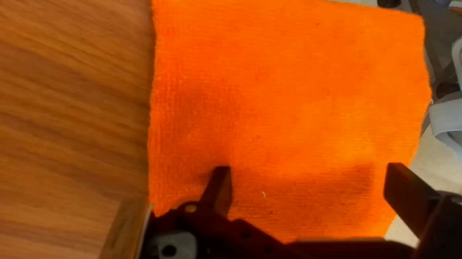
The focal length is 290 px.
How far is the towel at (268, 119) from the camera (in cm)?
17.3
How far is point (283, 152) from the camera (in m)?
0.16
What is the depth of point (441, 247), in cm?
8.4
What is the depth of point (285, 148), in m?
0.16
